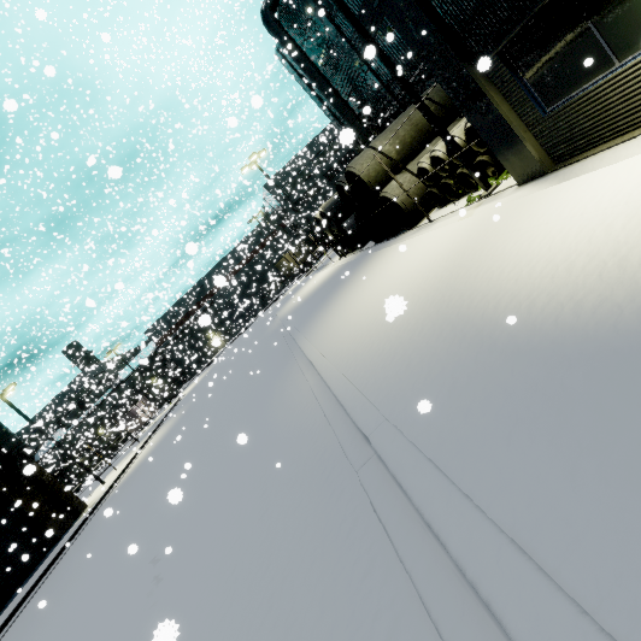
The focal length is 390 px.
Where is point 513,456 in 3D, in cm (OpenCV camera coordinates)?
(145, 102, 291)

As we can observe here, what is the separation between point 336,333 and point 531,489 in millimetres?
8059

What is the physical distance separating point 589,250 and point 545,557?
350cm

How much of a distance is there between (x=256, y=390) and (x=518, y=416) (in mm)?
12038

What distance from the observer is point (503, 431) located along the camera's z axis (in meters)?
3.20

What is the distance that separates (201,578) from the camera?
579 cm

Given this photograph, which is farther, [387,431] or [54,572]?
[54,572]

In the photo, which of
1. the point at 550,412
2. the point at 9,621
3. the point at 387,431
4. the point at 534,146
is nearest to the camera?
the point at 550,412

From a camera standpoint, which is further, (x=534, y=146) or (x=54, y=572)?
(x=54, y=572)

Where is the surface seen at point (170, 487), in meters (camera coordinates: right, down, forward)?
(-4.85, 5.40, 12.43)

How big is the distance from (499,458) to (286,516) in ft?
11.3

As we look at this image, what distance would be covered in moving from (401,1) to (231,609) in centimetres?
1062

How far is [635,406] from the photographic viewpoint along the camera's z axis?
8.21ft

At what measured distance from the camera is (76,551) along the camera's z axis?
16459 mm

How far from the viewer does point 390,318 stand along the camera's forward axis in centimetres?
676

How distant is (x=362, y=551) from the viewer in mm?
3724

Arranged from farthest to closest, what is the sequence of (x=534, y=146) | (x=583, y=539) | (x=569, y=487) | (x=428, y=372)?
(x=534, y=146) → (x=428, y=372) → (x=569, y=487) → (x=583, y=539)

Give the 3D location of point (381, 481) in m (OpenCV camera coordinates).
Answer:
(0.67, 1.77, 4.23)

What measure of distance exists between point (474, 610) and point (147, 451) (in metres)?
29.0

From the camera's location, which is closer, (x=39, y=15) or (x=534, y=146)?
(x=39, y=15)

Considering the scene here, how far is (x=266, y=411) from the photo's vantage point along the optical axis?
10786mm

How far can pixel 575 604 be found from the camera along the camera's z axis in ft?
6.31

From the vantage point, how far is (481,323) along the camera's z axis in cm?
490
